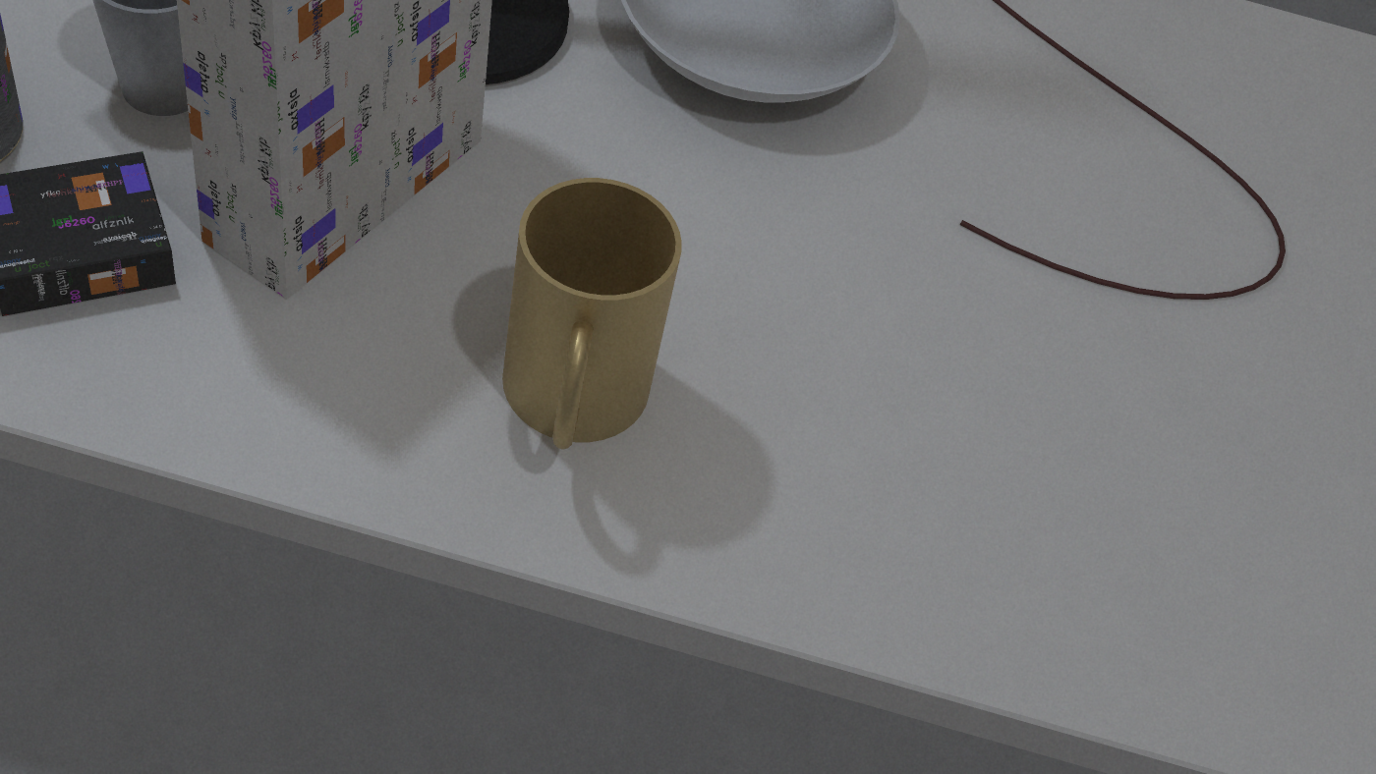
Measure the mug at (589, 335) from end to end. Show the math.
True size ≈ 13.6 cm
Opposite edges: (577, 442), (607, 179)
Apparent size = √((607 - 577)² + (442 - 179)²) = 265 px
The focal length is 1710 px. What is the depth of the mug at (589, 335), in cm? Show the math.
Distance from the camera = focal length · true size / apparent size = 1710 · 13.6 / 265 = 87.8 cm
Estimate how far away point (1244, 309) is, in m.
1.011
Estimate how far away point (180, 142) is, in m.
0.962
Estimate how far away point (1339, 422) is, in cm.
96.9
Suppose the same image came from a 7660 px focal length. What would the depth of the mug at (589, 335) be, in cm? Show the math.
Distance from the camera = focal length · true size / apparent size = 7660 · 13.6 / 265 = 393.1 cm
